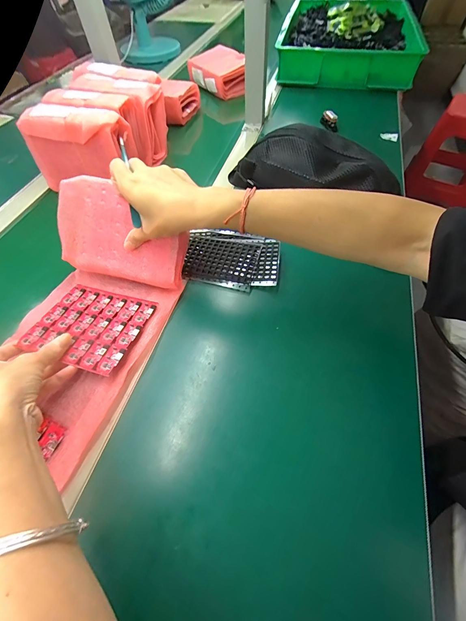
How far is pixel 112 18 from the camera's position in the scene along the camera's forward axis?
75.39 inches

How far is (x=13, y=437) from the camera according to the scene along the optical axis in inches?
8.33

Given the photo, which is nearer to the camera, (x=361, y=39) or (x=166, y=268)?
(x=166, y=268)

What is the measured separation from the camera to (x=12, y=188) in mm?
603

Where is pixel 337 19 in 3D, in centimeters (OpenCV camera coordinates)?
(32.9, -91.6, 88.1)

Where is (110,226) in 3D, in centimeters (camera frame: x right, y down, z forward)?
(-16.1, -11.0, 36.9)

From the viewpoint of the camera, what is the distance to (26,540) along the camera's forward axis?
0.566 feet

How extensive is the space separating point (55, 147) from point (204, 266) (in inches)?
13.00

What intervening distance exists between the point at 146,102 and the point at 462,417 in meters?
0.997

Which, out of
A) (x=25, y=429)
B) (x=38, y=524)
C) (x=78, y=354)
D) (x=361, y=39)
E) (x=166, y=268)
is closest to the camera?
(x=38, y=524)

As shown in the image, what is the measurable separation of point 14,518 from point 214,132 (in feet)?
3.076

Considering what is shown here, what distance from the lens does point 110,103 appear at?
18.59 inches

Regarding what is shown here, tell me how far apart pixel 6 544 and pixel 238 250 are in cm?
36.0

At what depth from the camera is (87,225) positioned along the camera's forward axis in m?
0.373

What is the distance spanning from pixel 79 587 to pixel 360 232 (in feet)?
1.129

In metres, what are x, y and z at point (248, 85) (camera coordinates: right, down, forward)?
(0.033, -0.483, 0.600)

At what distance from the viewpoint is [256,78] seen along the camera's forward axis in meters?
0.577

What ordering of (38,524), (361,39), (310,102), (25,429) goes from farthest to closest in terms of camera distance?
(361,39)
(310,102)
(25,429)
(38,524)

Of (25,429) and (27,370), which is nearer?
(25,429)

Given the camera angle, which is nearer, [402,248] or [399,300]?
[402,248]

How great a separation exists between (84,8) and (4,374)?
2.334ft

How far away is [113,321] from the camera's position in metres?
0.350

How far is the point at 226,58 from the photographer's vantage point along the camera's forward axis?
75.8 cm
